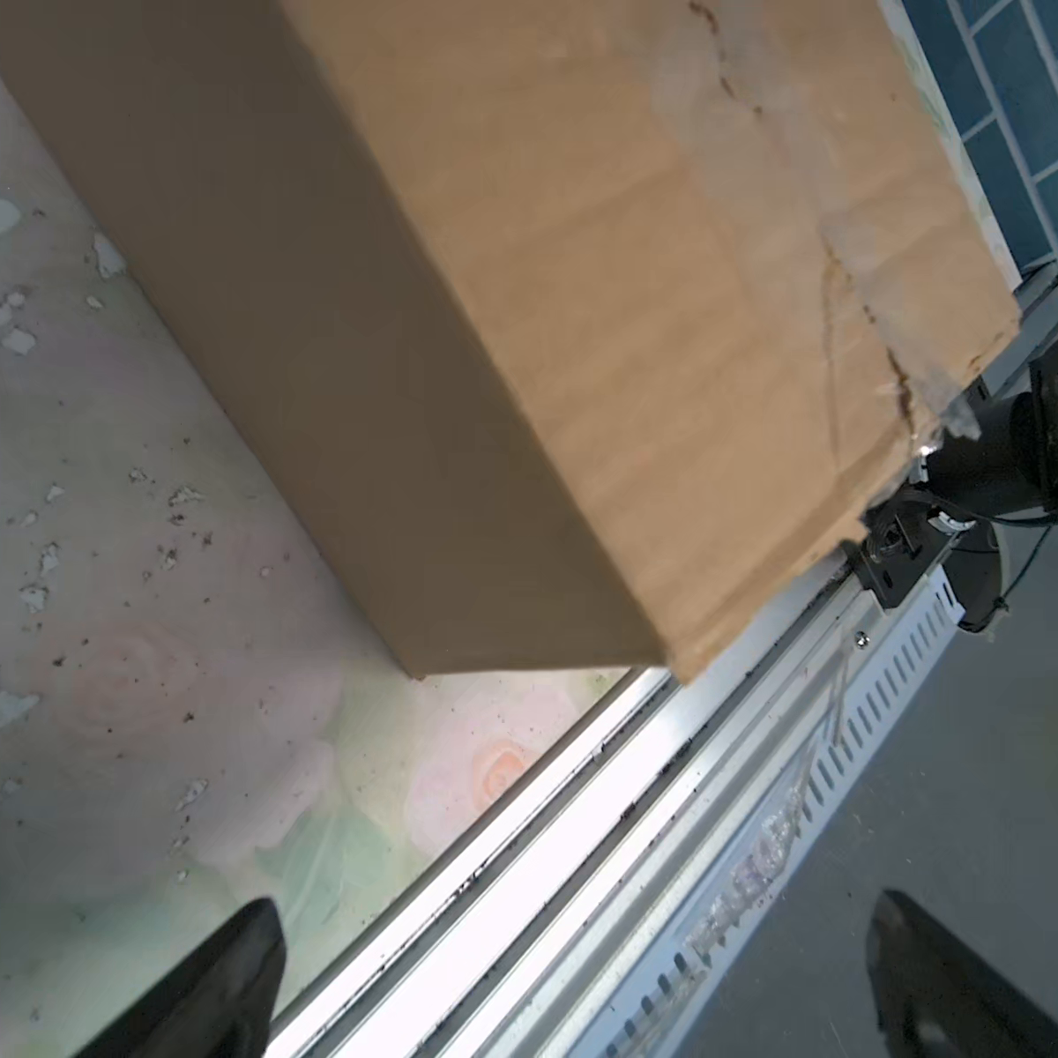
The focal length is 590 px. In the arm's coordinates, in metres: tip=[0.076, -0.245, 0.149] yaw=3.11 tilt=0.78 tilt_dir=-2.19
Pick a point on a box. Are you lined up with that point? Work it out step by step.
Box: pixel (567, 273)
Going straight down, the gripper lands at: (374, 785)
Error right in the image ≈ -0.012 m, ignoring height (the point only appears right of the landing spot because of the viewpoint)
Error up in the image ≈ 0.087 m
Image right, in the arm's axes = (cos(yaw), sin(yaw)) = (cos(3.11), sin(3.11)) = (-1.000, 0.032)
Image up, in the arm's axes = (-sin(yaw), cos(yaw)) = (-0.032, -1.000)
Move = error right × image right + error up × image up = -0.012 × (-1.000, 0.032) + 0.087 × (-0.032, -1.000) = (0.009, -0.087) m
New position = tip + move = (0.076, -0.245) + (0.009, -0.087) = (0.085, -0.332) m
Distance to move = √(0.009² + (-0.087)²) = 0.087 m
Lined up (within 0.02 m)? 0.087 ≥ 0.02, so no
